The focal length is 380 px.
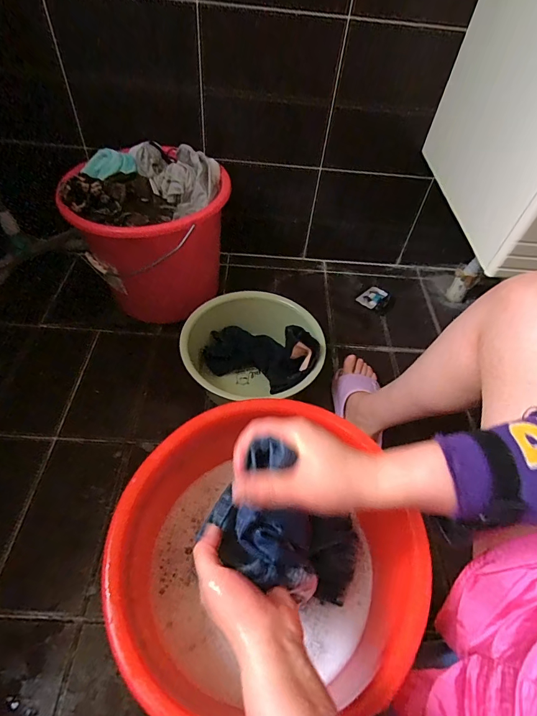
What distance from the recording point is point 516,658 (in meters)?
0.309

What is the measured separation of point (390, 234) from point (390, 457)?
3.225ft

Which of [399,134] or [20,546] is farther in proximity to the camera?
[399,134]

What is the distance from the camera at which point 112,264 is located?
2.792 ft

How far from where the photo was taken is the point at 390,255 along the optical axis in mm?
1218

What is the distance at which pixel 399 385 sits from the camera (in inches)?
26.52

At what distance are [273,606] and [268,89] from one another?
1.060 metres

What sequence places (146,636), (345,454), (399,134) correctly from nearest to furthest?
(345,454) → (146,636) → (399,134)

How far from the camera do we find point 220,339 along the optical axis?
91.4 cm

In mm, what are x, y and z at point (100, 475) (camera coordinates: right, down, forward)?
(-322, 226, 732)

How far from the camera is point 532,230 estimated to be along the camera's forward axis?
1.873ft

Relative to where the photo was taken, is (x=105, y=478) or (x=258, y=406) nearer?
(x=258, y=406)

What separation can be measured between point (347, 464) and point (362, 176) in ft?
3.091

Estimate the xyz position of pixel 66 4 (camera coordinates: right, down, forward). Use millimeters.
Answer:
(-431, -753, 800)

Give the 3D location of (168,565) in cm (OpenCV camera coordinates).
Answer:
(-13.3, 27.6, 51.0)

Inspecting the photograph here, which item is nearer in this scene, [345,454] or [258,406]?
[345,454]

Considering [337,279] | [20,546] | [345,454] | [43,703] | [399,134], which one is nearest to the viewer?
[345,454]

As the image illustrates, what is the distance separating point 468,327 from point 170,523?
50.0 cm

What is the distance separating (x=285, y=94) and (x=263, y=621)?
41.28 inches

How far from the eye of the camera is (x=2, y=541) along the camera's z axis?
2.193ft

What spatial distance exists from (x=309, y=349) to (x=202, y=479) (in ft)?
1.139

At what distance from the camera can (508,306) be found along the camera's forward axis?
475mm

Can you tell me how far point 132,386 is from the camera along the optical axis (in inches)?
36.49
